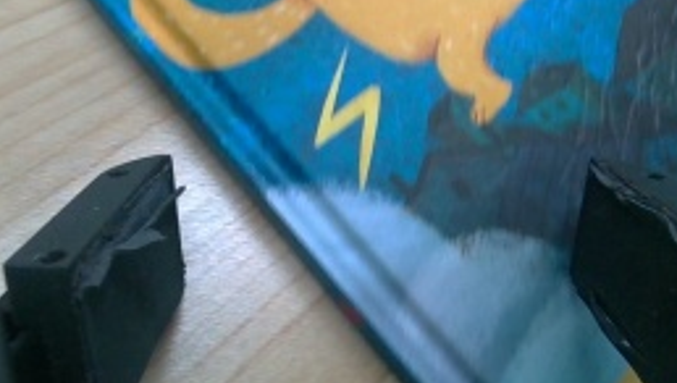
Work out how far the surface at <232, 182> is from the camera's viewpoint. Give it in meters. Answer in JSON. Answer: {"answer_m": 0.111}
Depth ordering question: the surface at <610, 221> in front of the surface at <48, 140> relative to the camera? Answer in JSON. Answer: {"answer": true}
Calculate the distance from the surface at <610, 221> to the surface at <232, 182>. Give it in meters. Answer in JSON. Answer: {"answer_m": 0.068}
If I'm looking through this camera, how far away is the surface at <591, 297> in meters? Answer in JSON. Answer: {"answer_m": 0.096}
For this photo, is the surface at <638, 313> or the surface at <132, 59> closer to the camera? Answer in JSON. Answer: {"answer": "surface at <638, 313>"}
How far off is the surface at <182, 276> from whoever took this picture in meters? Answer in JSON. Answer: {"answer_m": 0.102}
